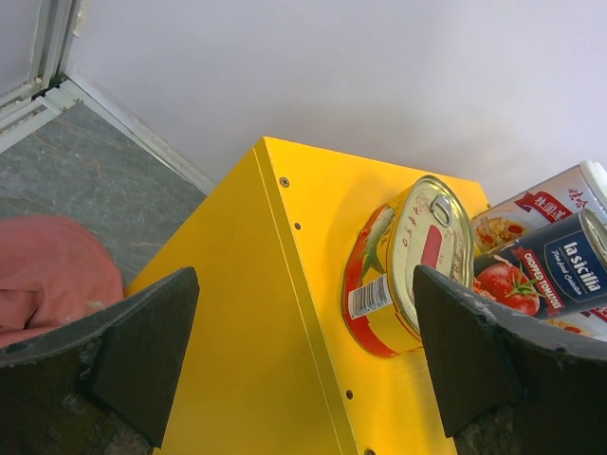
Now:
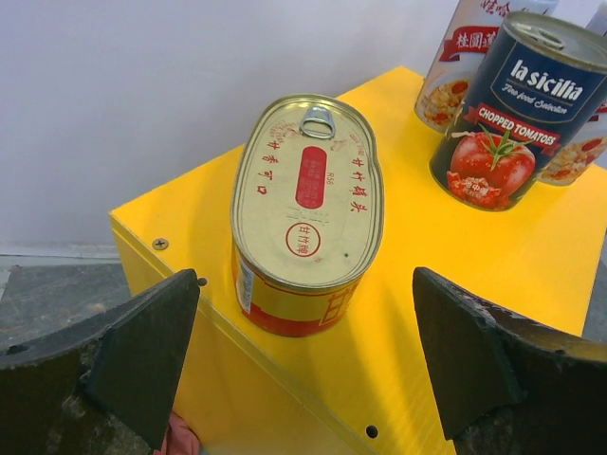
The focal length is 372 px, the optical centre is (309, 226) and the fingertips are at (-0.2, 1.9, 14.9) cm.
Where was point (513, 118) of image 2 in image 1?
[545, 274]
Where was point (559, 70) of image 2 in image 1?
[595, 266]
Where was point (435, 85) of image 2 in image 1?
[499, 216]
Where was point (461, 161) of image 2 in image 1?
[489, 277]
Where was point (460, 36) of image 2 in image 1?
[541, 197]
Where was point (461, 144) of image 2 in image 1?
[497, 266]
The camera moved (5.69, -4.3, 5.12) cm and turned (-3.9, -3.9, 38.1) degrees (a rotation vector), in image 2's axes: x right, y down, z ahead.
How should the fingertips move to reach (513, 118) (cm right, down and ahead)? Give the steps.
Same point in image 1: (545, 274)
Lens distortion: small
With the camera's turn undone = (545, 274) rotated by (3.9, 3.9, -38.1) degrees = (552, 79)
Shift in x = 552 − 513 = 39 px
Pixels from centre = 552 − 309 = 243 px
Depth = (focal length × move right − pixels from centre × move ahead) / shift = (372 × 5.69 − 243 × 5.12) / 39 = (2116.68 − 1244.16) / 39 = 872.52 / 39 = 22.4 cm
Right of the camera ≈ 12.5 cm
Down from the camera ≈ -6.6 cm
Offset = (right, down, depth) − fingertips = (12.5, -6.6, 22.4) − (-0.2, 1.9, 14.9) = (12.7, -8.5, 7.5) cm
Between the fingers? no
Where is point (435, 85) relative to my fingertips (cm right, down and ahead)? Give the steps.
Same point in image 1: (499, 216)
Lens distortion: small
With the camera's turn undone = (499, 216) rotated by (3.9, 3.9, -38.1) degrees = (475, 62)
Shift in x = 475 − 435 = 40 px
Pixels from centre = 475 − 309 = 166 px
Depth = (focal length × move right − pixels from centre × move ahead) / shift = (372 × 5.69 − 166 × 5.12) / 40 = (2116.68 − 849.92) / 40 = 1266.76 / 40 = 31.7 cm
Right of the camera ≈ 10.9 cm
Down from the camera ≈ -12.2 cm
Offset = (right, down, depth) − fingertips = (10.9, -12.2, 31.7) − (-0.2, 1.9, 14.9) = (11.1, -14.1, 16.8) cm
Between the fingers? no
